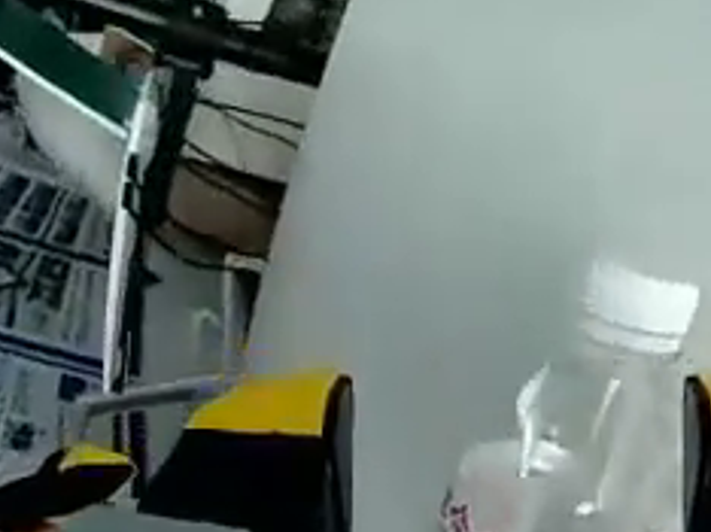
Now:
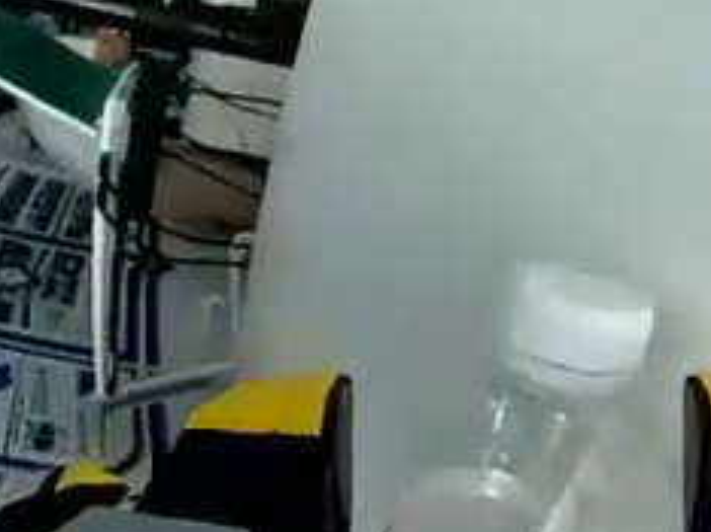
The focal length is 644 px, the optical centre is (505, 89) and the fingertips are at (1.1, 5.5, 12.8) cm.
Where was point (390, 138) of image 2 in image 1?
[424, 159]
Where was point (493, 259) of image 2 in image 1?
[512, 281]
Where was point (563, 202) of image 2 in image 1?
[581, 227]
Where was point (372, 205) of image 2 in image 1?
[402, 221]
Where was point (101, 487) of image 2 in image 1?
[106, 468]
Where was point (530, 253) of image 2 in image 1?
[550, 272]
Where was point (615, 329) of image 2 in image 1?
[671, 295]
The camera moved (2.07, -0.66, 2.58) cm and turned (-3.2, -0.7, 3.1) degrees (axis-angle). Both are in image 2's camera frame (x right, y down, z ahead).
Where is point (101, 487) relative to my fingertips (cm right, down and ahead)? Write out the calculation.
Match in image 1: (106, 468)
Lens distortion: too large to triangulate
Depth ≈ 20.8 cm
Right of the camera ≈ -18.6 cm
Down from the camera ≈ 18.3 cm
From the fingertips = (right, down, depth) - fingertips = (-18.6, 18.3, 20.8) - (1.1, 5.5, 12.8) = (-19.7, 12.8, 8.0) cm
Between the fingers? no
